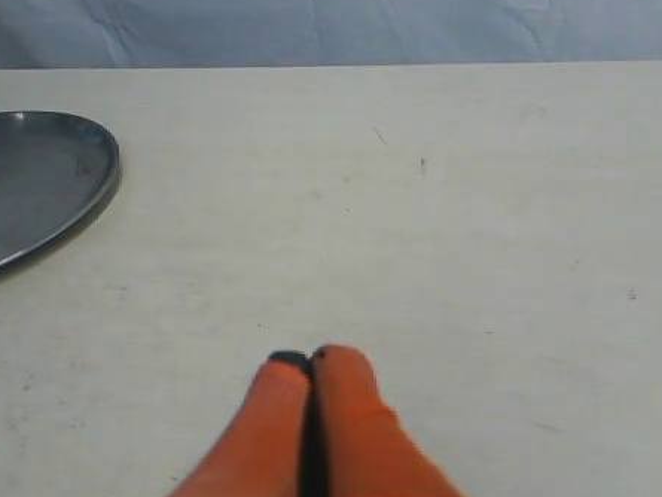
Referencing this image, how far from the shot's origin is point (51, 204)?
20.62 inches

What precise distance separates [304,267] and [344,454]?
1.157ft

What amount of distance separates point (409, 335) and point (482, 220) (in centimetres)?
11.2

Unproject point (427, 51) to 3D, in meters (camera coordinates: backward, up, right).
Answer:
(-0.771, 0.209, 0.103)

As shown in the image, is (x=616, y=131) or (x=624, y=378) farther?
(x=616, y=131)

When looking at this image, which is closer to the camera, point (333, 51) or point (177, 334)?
point (177, 334)

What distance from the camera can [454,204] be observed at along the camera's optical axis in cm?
47.6

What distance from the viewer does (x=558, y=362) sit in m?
0.358

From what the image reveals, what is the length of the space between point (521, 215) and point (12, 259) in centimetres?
31.9

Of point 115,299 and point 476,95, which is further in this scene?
point 476,95

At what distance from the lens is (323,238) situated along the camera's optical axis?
45.9 centimetres

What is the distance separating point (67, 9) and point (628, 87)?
2.158 ft

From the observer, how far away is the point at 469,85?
2.032ft

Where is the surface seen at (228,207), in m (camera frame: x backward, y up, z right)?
(-0.500, 0.028, -0.070)

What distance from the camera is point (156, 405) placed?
36.0 centimetres

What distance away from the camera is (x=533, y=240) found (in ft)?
1.433

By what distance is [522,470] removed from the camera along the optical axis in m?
0.312

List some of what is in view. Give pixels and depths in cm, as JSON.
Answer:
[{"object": "plate", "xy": [66, 201], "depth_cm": 52.5}]
